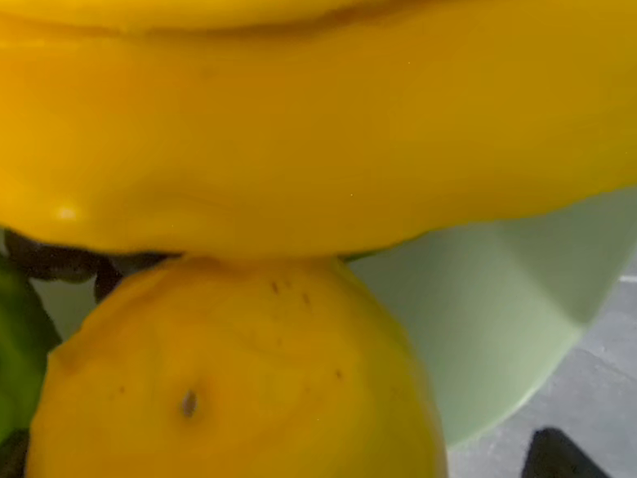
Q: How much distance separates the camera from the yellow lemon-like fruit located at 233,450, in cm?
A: 7.6
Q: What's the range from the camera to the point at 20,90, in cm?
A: 6.9
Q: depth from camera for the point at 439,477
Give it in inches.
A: 3.6
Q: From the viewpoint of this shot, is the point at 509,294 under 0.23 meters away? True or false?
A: true
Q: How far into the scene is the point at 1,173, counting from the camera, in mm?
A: 73
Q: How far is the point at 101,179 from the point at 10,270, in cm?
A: 5.3
